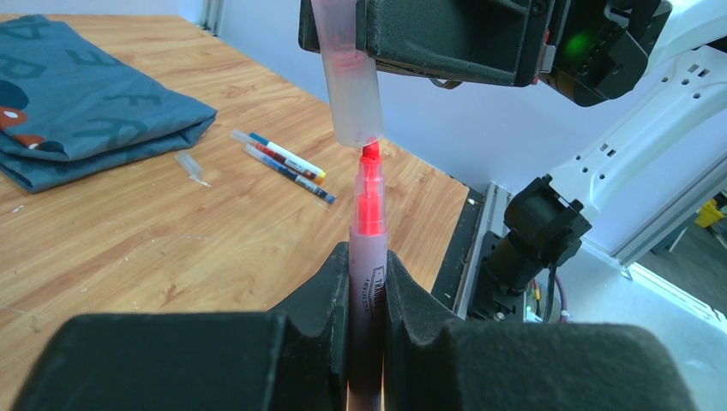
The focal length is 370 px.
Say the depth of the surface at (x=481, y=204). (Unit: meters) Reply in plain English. Looking through the camera, the surface at (x=481, y=204) is about 0.708 meters away.
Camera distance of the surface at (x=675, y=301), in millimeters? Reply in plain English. From the lens, the surface at (x=675, y=301) is about 701 millimeters away.
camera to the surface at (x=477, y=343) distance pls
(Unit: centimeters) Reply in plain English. Looking through the camera, the surface at (x=477, y=343) is about 3.3 centimeters away.
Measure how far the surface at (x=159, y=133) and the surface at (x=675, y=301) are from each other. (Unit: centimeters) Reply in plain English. The distance of the surface at (x=159, y=133) from the surface at (x=675, y=301) is about 90.9 centimeters.
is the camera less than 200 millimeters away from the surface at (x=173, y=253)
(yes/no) No
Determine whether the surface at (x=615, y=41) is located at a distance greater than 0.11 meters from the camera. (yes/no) Yes
